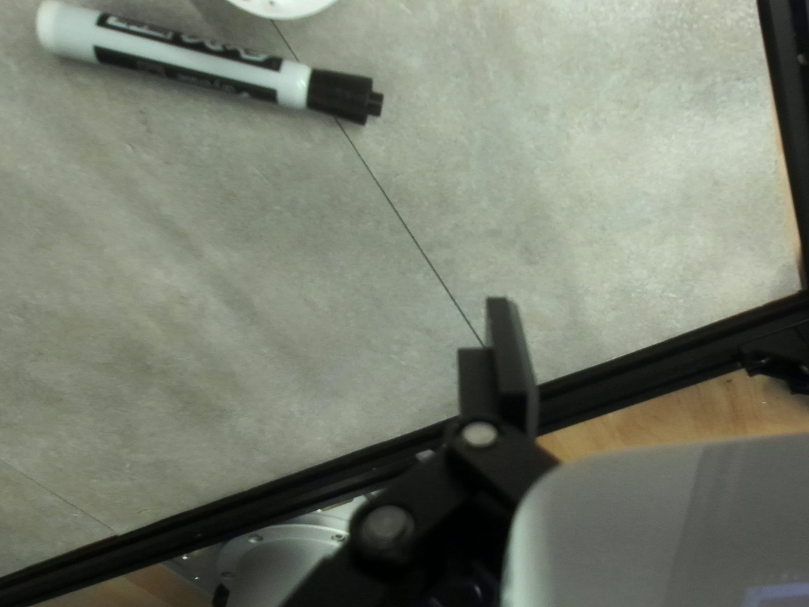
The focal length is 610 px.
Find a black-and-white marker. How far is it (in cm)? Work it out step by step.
Location: (202, 57)
Edge pixels: (202, 87), (213, 42)
Apparent span = sqrt((213 - 202)^2 + (87 - 42)^2) = 46 px
Actual span ≈ 1.6 cm
Depth = focal length * actual span / apparent span = 610 * 1.6 / 46 = 21.2 cm
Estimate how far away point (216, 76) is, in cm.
21.8
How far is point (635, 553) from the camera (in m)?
0.069
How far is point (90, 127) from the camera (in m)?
0.246
